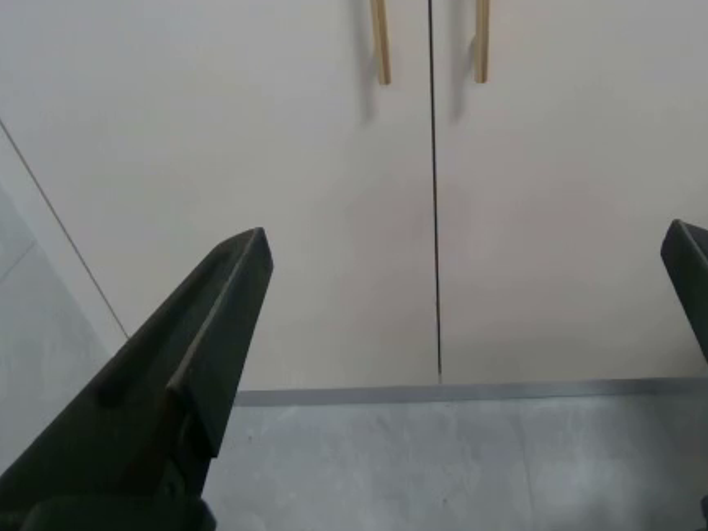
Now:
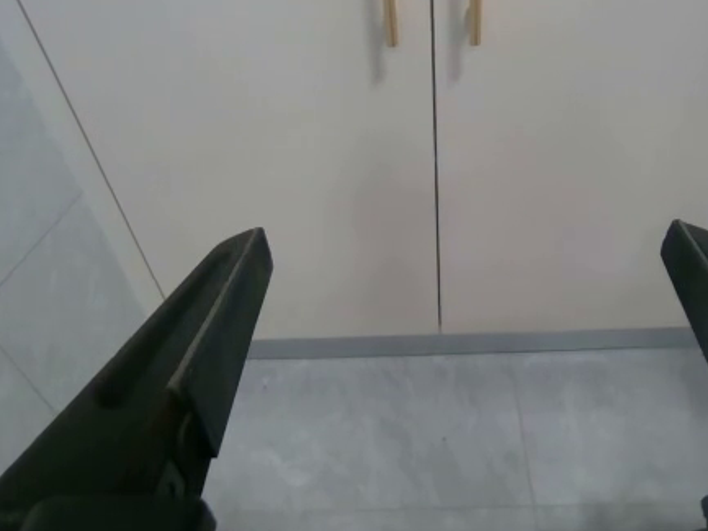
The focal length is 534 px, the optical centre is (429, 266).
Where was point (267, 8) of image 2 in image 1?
[238, 39]
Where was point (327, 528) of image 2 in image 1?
out of view
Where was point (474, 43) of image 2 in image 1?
[481, 80]
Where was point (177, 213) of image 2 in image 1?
[144, 262]
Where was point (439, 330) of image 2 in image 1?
[438, 381]
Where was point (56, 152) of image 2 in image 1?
[1, 199]
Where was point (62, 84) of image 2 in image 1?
[4, 124]
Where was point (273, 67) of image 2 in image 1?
[248, 105]
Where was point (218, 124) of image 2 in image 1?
[186, 168]
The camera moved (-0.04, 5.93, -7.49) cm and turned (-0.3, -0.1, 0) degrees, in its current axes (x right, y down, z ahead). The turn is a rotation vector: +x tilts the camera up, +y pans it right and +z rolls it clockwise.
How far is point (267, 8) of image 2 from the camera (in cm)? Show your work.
Match in image 1: (238, 39)
Lens distortion: small
Without the rotation = (238, 39) rotated by (0.3, 0.1, 0) degrees = (239, 36)
Shift in x = 239 - 267 = -28 px
Pixels from centre = 239 - 429 = -190 px
Depth = (focal length × move right - pixels from centre × move ahead) / shift = (534 × (-0.04) - (-190) × (-7.49)) / (-28) = (-21.36 - 1423.1) / (-28) = -1444.46 / (-28) = 51.6 cm
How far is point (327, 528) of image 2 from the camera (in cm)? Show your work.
Match in image 1: out of view, so can't triangulate
Estimated depth ≈ 74.5 cm
